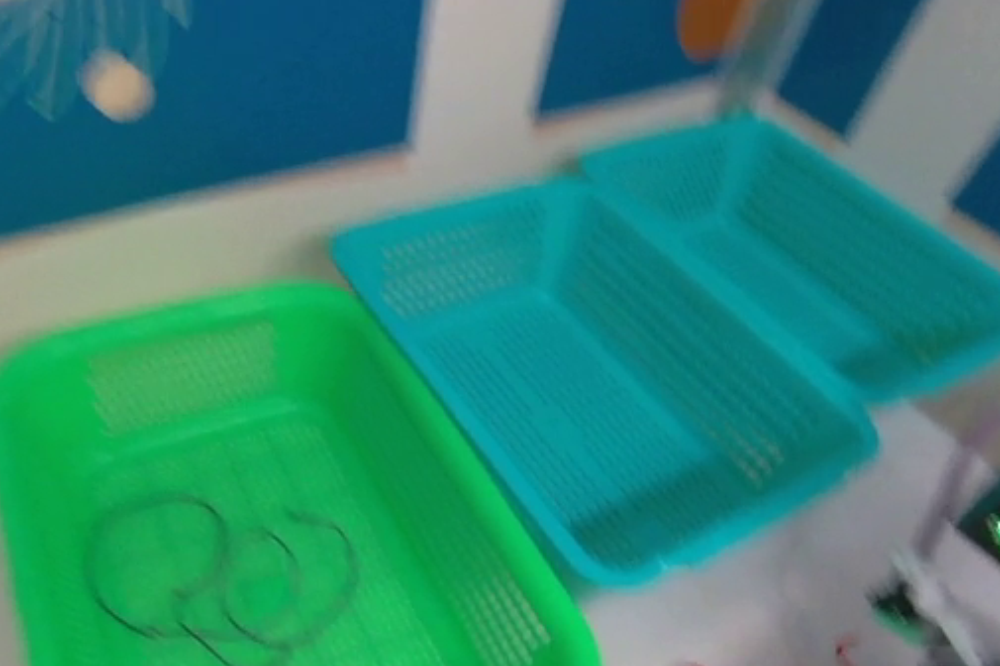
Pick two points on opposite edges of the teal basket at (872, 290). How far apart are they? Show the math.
Physical size ≈ 34.7 cm
Opposite edges: (649, 137), (977, 366)
Size in the image = √((977 - 649)² + (366 - 137)²) = 400 px
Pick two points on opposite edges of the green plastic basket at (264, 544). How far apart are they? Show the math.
Physical size ≈ 25.9 cm
Opposite edges: (21, 616), (478, 461)
Size in the image = √((478 - 21)² + (616 - 461)²) = 483 px
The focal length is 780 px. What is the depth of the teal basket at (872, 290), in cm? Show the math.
Depth = focal length × physical size / size in the image = 780 × 34.7 / 400 = 67.7 cm
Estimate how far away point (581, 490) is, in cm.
58.8
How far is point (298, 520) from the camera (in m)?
0.539
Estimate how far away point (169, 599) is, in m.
0.491
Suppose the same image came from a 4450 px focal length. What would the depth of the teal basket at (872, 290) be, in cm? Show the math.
Depth = focal length × physical size / size in the image = 4450 × 34.7 / 400 = 386.0 cm
